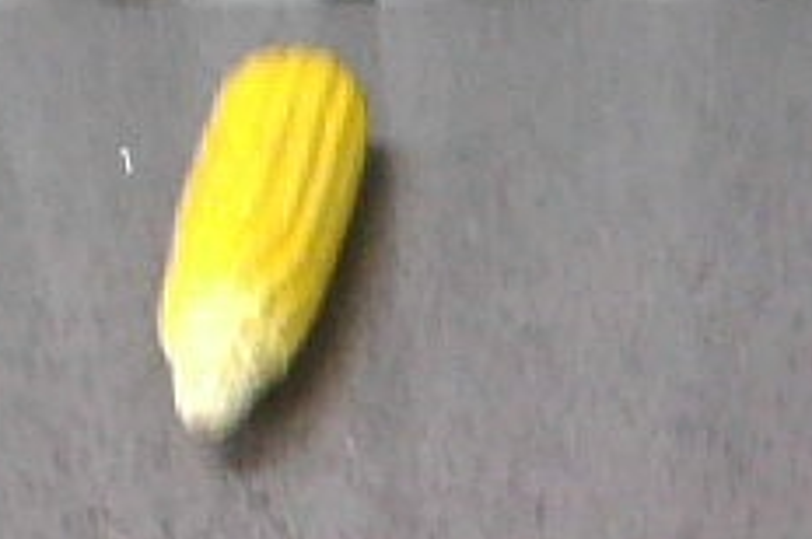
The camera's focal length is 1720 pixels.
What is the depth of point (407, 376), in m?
0.506
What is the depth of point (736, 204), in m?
0.572
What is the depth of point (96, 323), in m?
0.532
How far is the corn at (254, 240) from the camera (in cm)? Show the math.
True size ≈ 4.6 cm
Edge pixels: (179, 217), (333, 264)
Size in the image = √((333 - 179)² + (264 - 217)²) = 161 px
Depth = focal length · true size / size in the image = 1720 · 4.6 / 161 = 49.1 cm
